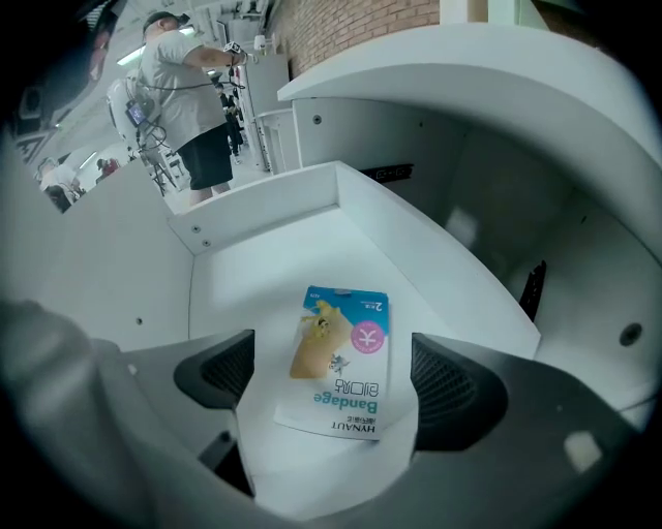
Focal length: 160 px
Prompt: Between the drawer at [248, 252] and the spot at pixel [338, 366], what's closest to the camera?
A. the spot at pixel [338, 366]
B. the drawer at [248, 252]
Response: A

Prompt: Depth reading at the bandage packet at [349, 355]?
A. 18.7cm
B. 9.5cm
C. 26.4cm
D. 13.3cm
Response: D

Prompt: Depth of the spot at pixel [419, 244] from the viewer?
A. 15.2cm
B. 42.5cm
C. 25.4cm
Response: A

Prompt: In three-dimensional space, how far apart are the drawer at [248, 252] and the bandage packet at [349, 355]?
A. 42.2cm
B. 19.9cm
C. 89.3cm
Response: B

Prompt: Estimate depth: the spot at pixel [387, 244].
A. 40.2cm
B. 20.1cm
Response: B

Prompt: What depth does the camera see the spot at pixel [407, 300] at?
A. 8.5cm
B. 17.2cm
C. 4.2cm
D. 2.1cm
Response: B

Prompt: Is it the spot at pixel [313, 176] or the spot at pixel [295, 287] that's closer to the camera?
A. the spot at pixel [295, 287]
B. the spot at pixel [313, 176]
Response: A

